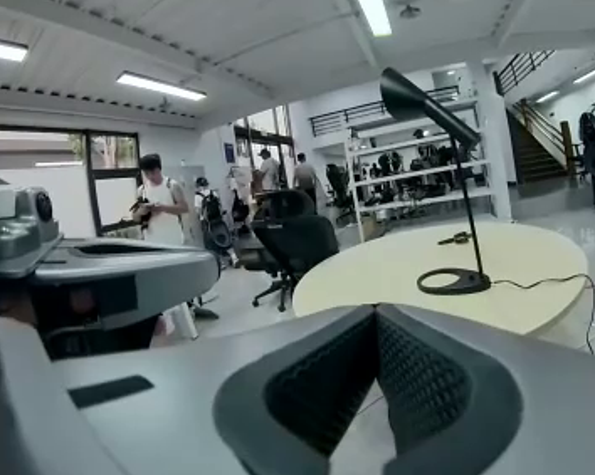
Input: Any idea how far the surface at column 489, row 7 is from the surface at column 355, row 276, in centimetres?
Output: 352.7 cm
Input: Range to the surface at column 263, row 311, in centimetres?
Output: 292.6 cm
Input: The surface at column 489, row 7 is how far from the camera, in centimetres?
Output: 164.7 cm
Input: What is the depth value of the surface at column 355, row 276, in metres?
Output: 0.961 m
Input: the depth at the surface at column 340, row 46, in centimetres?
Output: 278.6 cm
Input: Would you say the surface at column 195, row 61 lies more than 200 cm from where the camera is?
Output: Yes
